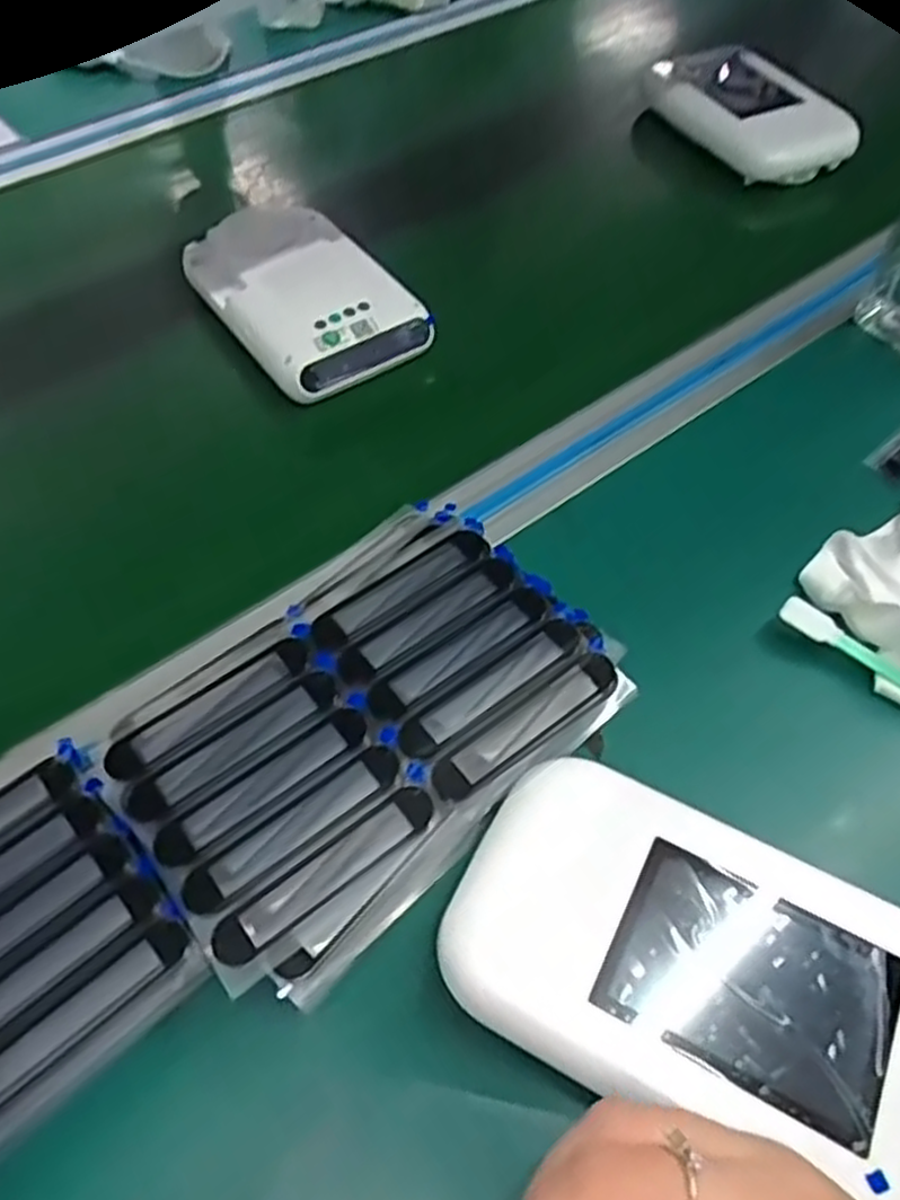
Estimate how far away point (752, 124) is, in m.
0.570
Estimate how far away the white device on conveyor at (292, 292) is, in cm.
47.7
